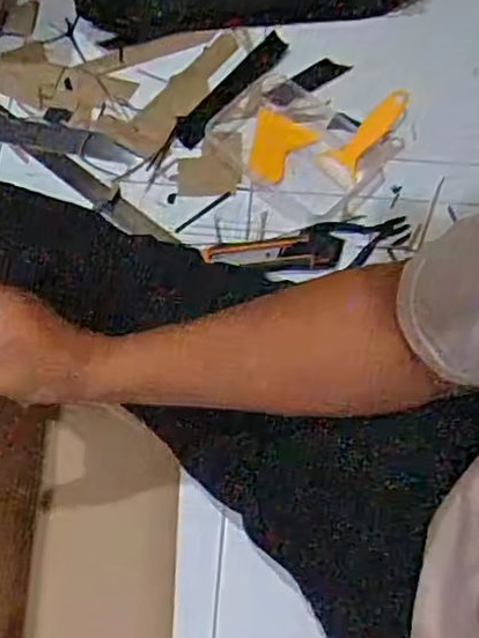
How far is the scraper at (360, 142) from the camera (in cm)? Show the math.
Edge pixels: (330, 174), (409, 101)
Physical size ≈ 11.6 cm
Size in the image = sqrt((409 - 330)^2 + (174 - 101)^2) = 108 px
Focal length ≈ 670 px
Distance from the camera = focal length * physical size / size in the image = 670 * 11.6 / 108 = 72.0 cm
